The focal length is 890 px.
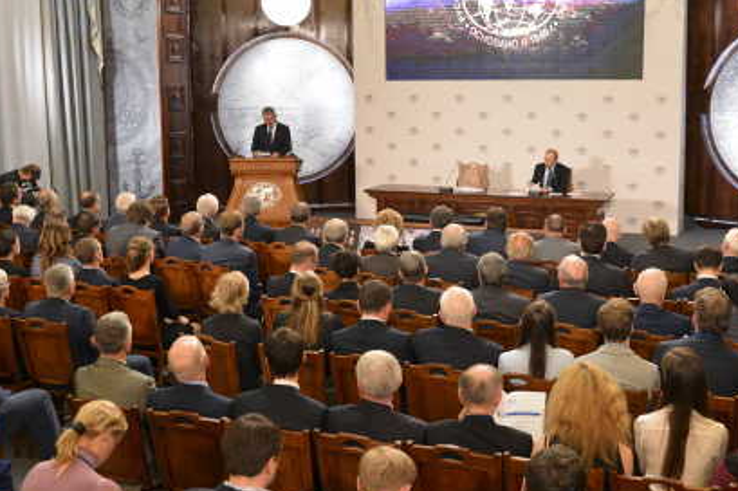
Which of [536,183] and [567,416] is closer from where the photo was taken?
[567,416]

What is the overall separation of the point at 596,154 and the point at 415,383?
321 inches

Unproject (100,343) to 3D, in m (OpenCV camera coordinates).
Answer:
(-1.33, 0.49, 4.56)

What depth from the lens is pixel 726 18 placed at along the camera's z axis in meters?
12.0

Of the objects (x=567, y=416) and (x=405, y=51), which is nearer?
(x=567, y=416)

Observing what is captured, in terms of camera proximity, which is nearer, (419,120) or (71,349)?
(71,349)

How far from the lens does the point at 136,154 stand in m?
14.2

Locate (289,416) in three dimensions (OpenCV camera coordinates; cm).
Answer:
(-35, 75, 401)

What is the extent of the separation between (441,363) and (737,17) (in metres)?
9.27

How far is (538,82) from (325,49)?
4109mm

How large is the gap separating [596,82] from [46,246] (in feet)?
25.5

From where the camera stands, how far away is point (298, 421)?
13.1ft

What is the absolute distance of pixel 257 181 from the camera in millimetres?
12042

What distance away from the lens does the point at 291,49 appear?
14785 millimetres

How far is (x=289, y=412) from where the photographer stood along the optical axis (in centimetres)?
401

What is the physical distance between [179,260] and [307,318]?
2.37 metres

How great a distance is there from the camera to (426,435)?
383 cm

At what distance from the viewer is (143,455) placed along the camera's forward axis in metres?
4.27

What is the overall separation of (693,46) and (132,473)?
10.7 m

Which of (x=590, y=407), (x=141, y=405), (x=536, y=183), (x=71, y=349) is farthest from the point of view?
(x=536, y=183)

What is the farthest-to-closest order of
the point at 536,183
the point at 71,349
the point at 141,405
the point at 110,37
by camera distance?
the point at 110,37 → the point at 536,183 → the point at 71,349 → the point at 141,405

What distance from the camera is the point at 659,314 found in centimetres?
531

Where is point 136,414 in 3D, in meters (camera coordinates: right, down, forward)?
(-1.05, 0.76, 4.16)
